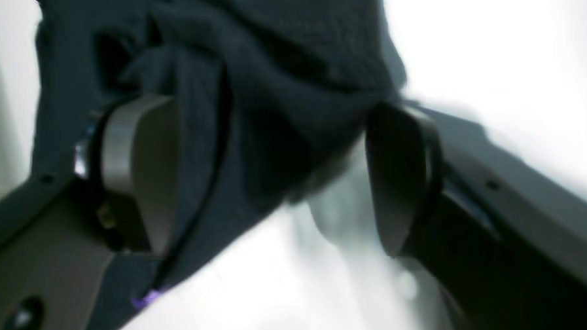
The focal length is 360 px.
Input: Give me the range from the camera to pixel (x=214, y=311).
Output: 202 mm
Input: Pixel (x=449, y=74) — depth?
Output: 101 mm
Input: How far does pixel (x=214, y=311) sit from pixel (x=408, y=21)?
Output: 176 mm
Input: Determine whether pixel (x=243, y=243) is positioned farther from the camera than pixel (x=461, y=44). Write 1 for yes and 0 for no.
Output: 1
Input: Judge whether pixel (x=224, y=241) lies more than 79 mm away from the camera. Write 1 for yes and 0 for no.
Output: 1
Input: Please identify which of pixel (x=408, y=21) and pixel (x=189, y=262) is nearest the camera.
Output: Pixel (x=408, y=21)
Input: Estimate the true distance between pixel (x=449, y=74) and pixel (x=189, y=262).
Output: 170 mm
